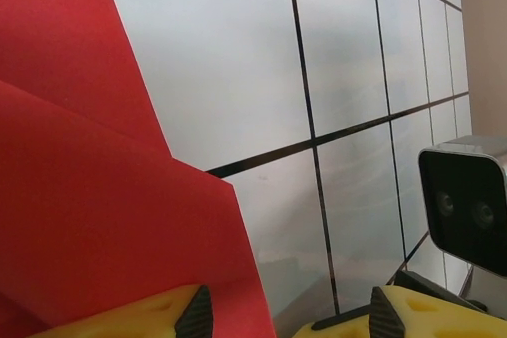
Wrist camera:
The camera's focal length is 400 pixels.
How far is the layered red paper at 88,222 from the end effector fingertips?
approximately 1.9 in
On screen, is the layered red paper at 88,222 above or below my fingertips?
above
